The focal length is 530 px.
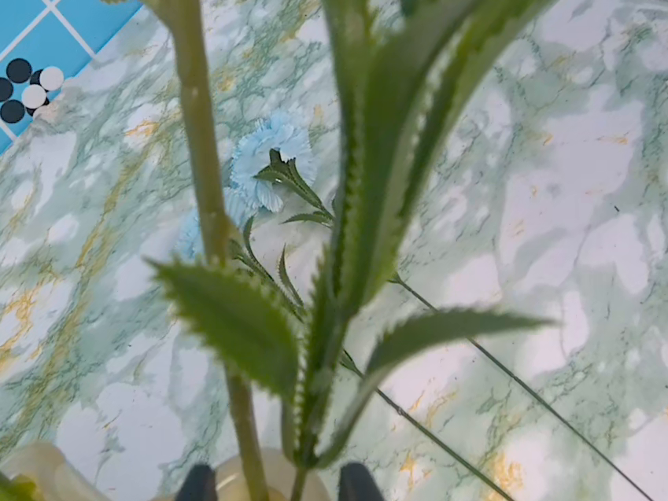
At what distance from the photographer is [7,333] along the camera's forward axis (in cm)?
41.8

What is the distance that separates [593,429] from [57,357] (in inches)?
14.28

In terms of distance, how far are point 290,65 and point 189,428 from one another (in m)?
0.288

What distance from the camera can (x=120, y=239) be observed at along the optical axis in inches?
16.82

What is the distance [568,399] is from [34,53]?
0.538 metres

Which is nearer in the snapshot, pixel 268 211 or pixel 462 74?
pixel 462 74

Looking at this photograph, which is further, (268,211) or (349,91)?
(268,211)

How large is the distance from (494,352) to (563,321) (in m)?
0.042

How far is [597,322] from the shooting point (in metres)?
0.327

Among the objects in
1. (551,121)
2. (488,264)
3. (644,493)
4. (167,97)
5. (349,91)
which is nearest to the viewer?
(349,91)

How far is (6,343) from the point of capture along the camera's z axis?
415 mm

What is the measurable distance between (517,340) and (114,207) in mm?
328

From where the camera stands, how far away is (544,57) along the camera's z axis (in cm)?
39.8

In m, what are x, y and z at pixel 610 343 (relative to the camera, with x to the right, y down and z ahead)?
(0.150, 0.046, 0.322)

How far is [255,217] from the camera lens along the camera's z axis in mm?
397

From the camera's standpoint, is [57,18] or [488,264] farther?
[57,18]

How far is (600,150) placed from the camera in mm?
363

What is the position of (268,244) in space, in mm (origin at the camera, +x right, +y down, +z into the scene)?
(-49, -6, 389)

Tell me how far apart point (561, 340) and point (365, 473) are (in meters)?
0.264

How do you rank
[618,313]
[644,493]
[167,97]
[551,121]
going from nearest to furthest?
1. [644,493]
2. [618,313]
3. [551,121]
4. [167,97]

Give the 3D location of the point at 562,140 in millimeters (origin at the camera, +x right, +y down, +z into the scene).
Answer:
(149, -71, 371)

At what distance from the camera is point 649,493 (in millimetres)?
295

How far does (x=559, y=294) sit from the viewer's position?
13.27 inches
